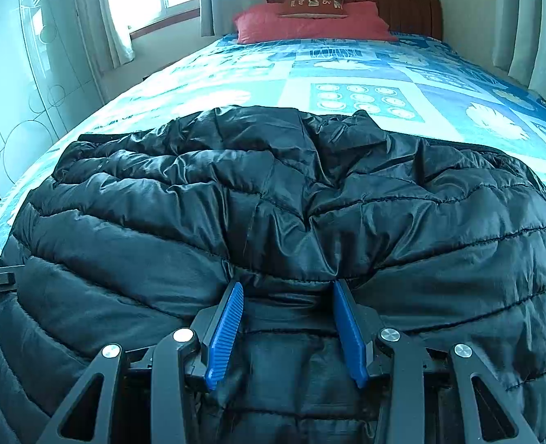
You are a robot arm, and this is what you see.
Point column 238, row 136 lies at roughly 15.5 centimetres from the camera.
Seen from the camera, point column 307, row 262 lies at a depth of 11.5 centimetres.
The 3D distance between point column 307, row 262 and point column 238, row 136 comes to 9.2 centimetres.
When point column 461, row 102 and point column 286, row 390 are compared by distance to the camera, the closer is point column 286, row 390.
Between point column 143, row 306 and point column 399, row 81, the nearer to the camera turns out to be point column 143, row 306.
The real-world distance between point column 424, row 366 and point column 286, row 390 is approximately 6.0 centimetres.
